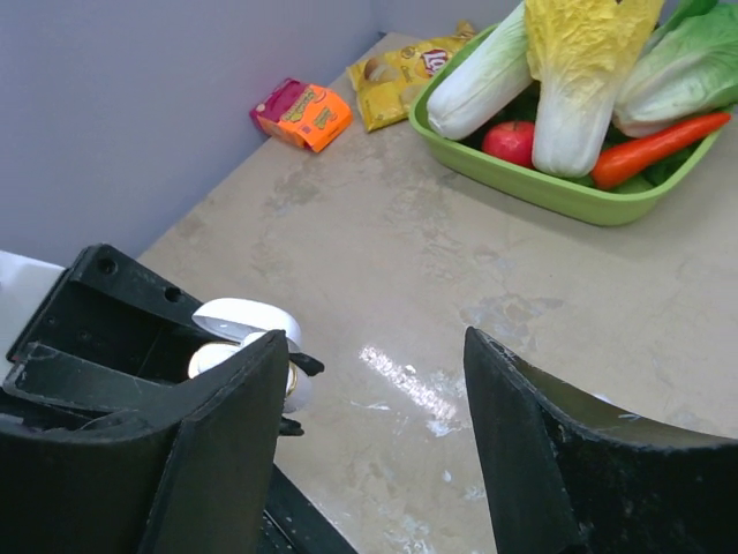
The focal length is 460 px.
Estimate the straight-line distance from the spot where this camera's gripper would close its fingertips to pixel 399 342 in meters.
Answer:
0.388

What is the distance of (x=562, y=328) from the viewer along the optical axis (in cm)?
49.3

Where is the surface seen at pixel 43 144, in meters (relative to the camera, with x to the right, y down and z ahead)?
(-0.447, -0.186, 0.598)

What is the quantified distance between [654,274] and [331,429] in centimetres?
39.7

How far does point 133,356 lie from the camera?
22.6 cm

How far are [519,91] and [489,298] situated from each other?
256 mm

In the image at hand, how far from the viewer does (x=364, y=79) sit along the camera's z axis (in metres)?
0.788

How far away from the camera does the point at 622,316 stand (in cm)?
48.3

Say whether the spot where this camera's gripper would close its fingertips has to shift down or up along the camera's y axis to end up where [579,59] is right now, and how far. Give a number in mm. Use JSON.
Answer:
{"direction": "up", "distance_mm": 245}

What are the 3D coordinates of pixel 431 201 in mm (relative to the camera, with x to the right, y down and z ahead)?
(75, -115, 635)

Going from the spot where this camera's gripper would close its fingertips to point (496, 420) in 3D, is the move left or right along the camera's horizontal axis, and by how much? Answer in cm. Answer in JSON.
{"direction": "right", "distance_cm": 2.9}

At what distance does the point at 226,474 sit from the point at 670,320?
1.658 ft

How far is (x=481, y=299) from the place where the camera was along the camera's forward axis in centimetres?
53.6

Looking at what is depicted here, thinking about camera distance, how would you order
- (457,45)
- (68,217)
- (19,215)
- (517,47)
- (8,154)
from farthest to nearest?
(457,45) → (68,217) → (19,215) → (8,154) → (517,47)

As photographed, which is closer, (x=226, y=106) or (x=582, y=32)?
(x=582, y=32)

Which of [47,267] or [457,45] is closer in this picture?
[47,267]

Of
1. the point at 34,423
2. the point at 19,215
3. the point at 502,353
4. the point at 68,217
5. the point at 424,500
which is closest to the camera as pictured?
the point at 502,353

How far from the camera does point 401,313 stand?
55.3cm

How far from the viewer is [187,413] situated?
7.9 centimetres

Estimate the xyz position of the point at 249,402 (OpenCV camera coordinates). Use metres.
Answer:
(-0.030, 0.027, 0.105)

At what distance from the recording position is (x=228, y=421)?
9.2cm

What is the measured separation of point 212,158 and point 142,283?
0.638 meters

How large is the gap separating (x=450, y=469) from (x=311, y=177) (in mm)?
484

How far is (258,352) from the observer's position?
11.8cm

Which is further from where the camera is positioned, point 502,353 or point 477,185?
point 477,185

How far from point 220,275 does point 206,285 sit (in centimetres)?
2.4

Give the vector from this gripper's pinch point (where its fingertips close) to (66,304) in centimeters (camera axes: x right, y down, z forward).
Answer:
(-14.2, -0.9, 5.6)
